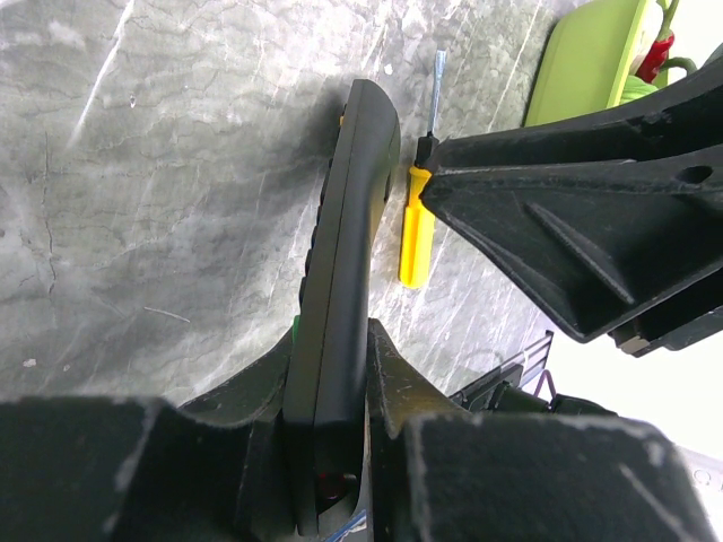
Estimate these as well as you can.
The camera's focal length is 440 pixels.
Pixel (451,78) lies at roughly 11.6 inches from the camera.
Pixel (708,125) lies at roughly 5.9 inches from the camera.
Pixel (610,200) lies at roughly 5.5 inches from the camera.
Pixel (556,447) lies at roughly 1.3 inches from the camera.
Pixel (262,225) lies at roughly 7.8 inches from the camera.
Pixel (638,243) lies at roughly 5.7 inches from the camera.
